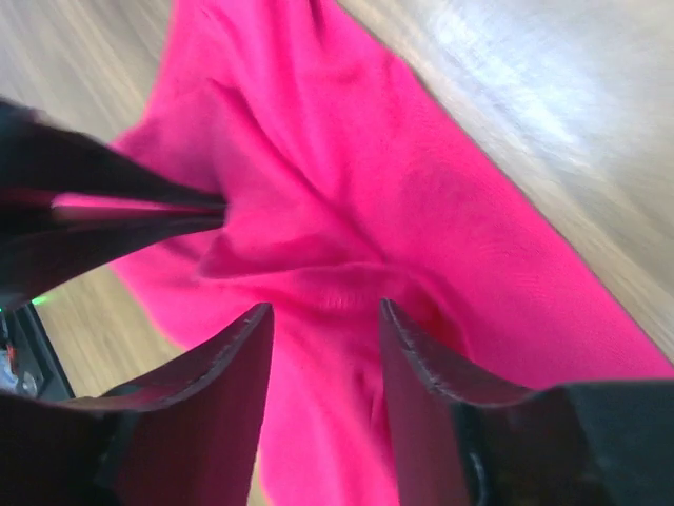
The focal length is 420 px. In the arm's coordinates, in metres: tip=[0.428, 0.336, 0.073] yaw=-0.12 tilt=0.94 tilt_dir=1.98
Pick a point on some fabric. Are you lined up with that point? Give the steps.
Fabric: at (363, 197)
Going straight down, the gripper lands at: (370, 295)
Offset right in the image ≈ -0.003 m
Offset up in the image ≈ 0.040 m
Image right, in the arm's axes = (cos(yaw), sin(yaw)) = (cos(-0.12), sin(-0.12)) = (0.993, -0.120)
Image up, in the arm's axes = (-sin(yaw), cos(yaw)) = (0.120, 0.993)
Move = offset right · image right + offset up · image up = -0.003 · (0.993, -0.120) + 0.040 · (0.120, 0.993) = (0.002, 0.040) m
Target = tip + move = (0.428, 0.336) + (0.002, 0.040) = (0.430, 0.376) m
Length of the move = √(0.002² + 0.040²) = 0.040 m
Lined up (within 0.02 m)? 0.040 ≥ 0.02, so no
